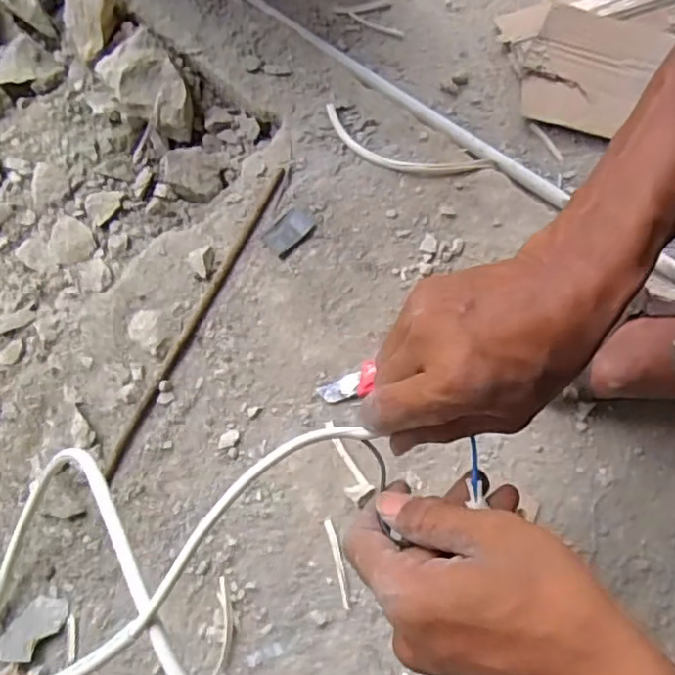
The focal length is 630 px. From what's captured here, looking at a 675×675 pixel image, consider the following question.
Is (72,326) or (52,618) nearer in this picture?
(52,618)

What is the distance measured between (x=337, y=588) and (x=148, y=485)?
18.5 centimetres

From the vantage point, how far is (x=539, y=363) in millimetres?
291

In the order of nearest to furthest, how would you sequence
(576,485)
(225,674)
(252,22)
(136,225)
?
(225,674) < (576,485) < (136,225) < (252,22)

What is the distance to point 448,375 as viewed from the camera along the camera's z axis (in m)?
0.280

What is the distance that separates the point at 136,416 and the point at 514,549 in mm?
390

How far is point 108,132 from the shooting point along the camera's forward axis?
70.0 cm

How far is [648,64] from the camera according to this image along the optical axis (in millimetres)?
745

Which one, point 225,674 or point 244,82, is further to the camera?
point 244,82

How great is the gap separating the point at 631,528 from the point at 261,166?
1.617ft

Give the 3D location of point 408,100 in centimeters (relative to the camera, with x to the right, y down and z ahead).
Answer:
(8.2, -27.5, 72.9)

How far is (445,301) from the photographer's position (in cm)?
30.4

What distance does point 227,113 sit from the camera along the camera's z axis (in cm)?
72.4

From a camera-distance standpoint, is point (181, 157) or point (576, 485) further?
point (181, 157)

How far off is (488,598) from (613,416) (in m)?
0.361

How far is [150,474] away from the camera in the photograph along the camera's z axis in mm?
551

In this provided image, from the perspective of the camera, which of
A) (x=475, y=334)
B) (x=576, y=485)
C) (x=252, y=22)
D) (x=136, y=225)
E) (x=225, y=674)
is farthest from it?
(x=252, y=22)

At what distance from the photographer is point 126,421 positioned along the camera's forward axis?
563 mm

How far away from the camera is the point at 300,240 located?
611 millimetres

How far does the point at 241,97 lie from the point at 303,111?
7.3 cm

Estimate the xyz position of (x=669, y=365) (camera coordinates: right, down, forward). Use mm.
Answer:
(267, 22, 505)

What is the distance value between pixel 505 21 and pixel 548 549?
714mm

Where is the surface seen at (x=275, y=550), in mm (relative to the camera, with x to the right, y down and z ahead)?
(-53, 180, 532)
